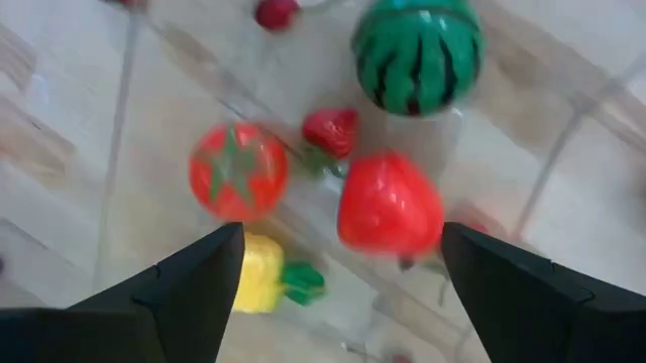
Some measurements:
Give the lateral move that would center the gripper on the tomato at [239, 170]. [inches] -> left: 2.1 inches
Give the lateral move that would center the gripper on the small strawberry at [330, 129]. [inches] -> left: 0.2 inches
Give the lateral move that would center the gripper on the large red fruit at [389, 206]. [inches] -> right: 0.8 inches
Give the lateral move that would center the gripper on the striped melon at [416, 54]. [inches] -> right: 1.2 inches
Along the gripper's pointing direction, how far is the fingertip plane from the large red fruit at [389, 206], in inches? -> 1.8 inches
